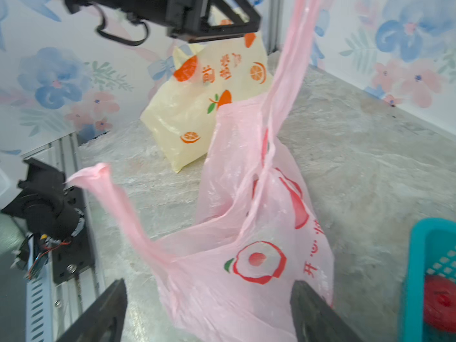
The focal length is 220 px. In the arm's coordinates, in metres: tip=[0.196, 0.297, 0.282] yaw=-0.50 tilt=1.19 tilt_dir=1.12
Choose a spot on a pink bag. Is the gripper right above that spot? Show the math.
Pink bag: at (228, 266)
Where the gripper would land: (234, 337)
Gap right in the picture ≈ -0.003 m
Gap up in the picture ≈ 0.054 m
Picture right, in the arm's axes = (cos(yaw), sin(yaw)) = (cos(-0.50), sin(-0.50)) = (0.878, -0.479)
Picture up, in the arm's axes = (-sin(yaw), cos(yaw)) = (0.479, 0.878)
Move = gap right * picture right + gap up * picture up = -0.003 * (0.878, -0.479) + 0.054 * (0.479, 0.878) = (0.023, 0.049) m
Target = tip + move = (0.196, 0.297) + (0.023, 0.049) = (0.219, 0.346) m
Distance to move = sqrt(0.023^2 + 0.049^2) = 0.054 m
Lined up (within 0.02 m)? 0.054 >= 0.02, so no
